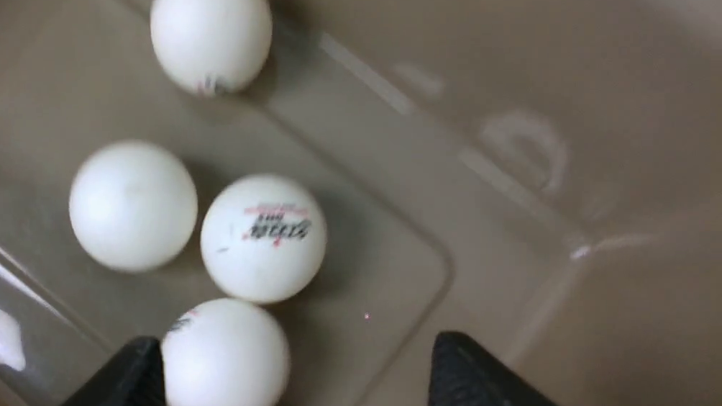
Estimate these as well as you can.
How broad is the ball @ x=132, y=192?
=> About 38 millimeters
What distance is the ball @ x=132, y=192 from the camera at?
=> About 193 millimeters
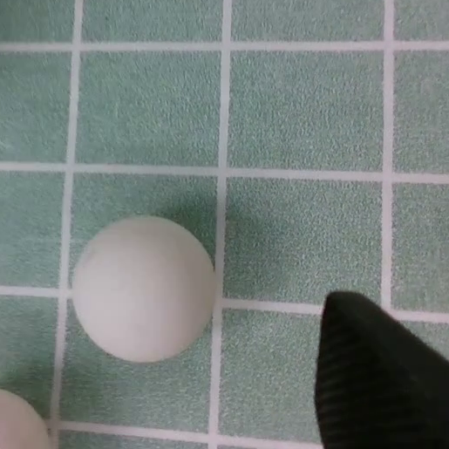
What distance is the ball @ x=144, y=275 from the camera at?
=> About 206 millimeters
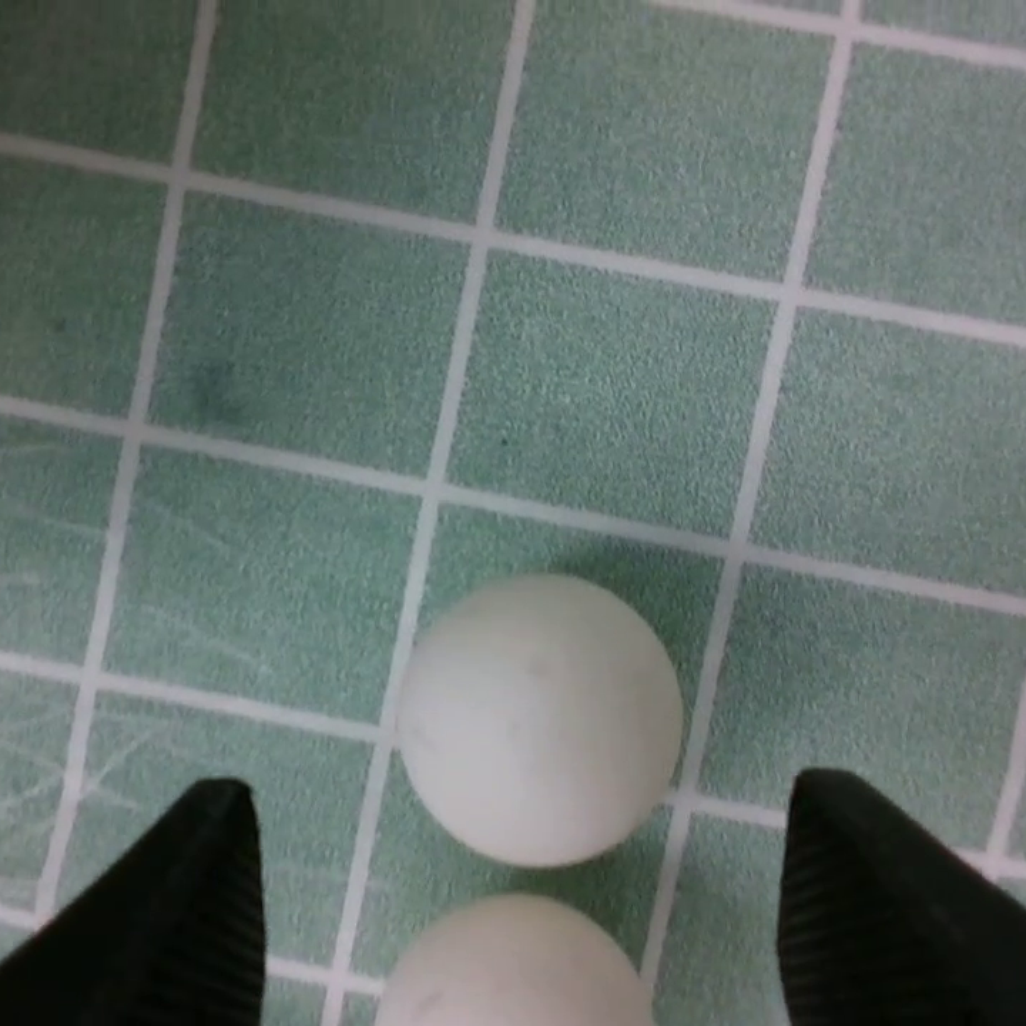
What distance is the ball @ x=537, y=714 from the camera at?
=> About 167 millimeters
